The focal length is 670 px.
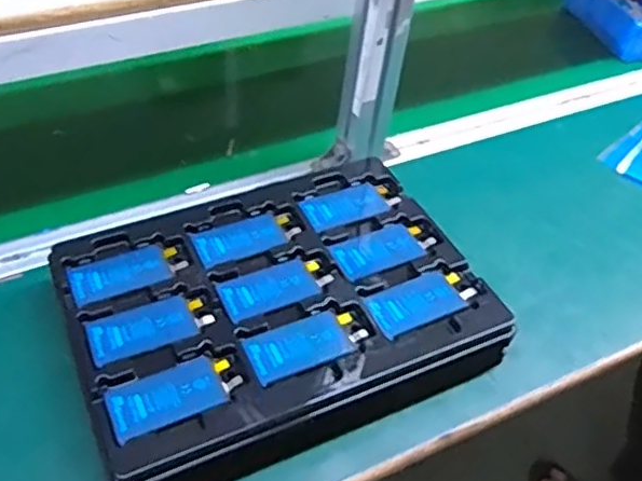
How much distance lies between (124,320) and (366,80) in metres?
0.326

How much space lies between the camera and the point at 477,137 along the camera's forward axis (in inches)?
32.23

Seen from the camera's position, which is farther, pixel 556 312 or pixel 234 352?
pixel 556 312

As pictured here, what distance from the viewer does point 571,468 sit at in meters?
1.239

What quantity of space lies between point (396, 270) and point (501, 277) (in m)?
0.126

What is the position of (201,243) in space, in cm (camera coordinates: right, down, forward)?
(-10.6, 0.2, 59.2)

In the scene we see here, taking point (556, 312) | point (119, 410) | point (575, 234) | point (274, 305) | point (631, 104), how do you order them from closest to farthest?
point (119, 410), point (274, 305), point (556, 312), point (575, 234), point (631, 104)

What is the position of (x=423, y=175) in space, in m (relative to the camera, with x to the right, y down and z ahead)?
(0.113, -0.073, 0.749)

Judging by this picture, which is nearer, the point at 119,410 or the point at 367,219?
the point at 119,410

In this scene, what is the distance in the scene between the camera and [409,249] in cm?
61.2

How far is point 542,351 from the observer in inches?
23.81

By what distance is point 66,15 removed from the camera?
0.511m

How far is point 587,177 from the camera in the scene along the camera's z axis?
77.4cm

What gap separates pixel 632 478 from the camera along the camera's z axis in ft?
3.638

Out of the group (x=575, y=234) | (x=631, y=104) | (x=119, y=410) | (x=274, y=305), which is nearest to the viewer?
(x=119, y=410)

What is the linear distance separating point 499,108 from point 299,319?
0.460m

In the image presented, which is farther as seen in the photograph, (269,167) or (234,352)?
(269,167)

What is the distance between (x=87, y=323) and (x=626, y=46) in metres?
0.806

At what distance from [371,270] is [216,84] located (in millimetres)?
497

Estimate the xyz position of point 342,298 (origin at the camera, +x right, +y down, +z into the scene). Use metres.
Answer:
(0.017, 0.048, 0.568)

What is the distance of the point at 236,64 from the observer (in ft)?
3.061

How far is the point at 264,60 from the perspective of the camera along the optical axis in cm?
93.4

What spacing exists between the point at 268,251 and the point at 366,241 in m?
0.090
